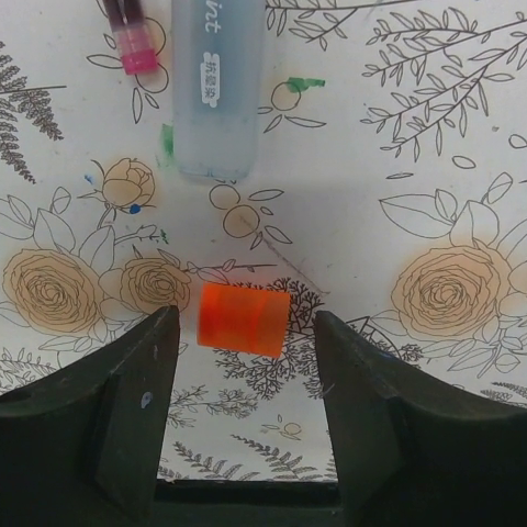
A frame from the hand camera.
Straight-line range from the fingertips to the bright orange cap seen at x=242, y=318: 0.4cm.
